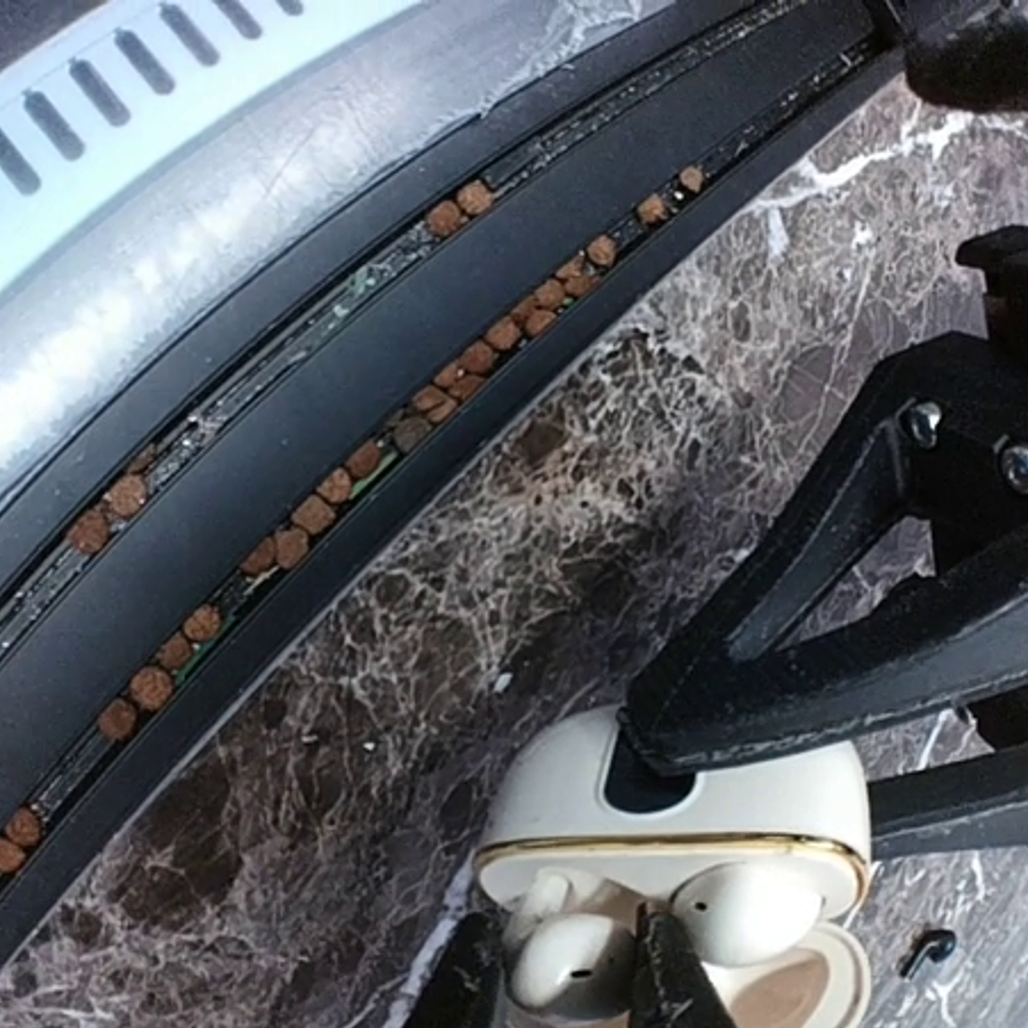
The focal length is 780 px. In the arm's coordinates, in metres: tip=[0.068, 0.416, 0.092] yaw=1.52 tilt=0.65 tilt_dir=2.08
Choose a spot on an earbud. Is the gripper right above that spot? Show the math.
Earbud: pixel (746, 912)
Spot straight below the gripper: (566, 945)
Offset right in the picture ≈ 0.012 m
Offset up in the picture ≈ 0.011 m
Picture right, in the arm's axes = (cos(yaw), sin(yaw)) = (cos(1.52), sin(1.52)) = (0.051, 0.999)
Picture up, in the arm's axes = (-sin(yaw), cos(yaw)) = (-0.999, 0.051)
Move = offset right · picture right + offset up · picture up = 0.012 · (0.051, 0.999) + 0.011 · (-0.999, 0.051) = (-0.010, 0.013) m
Target = tip + move = (0.068, 0.416) + (-0.010, 0.013) = (0.058, 0.429) m
Length of the move = √((-0.010)² + 0.013²) = 0.016 m
Lined up (within 0.02 m)? 0.016 < 0.02, so yes
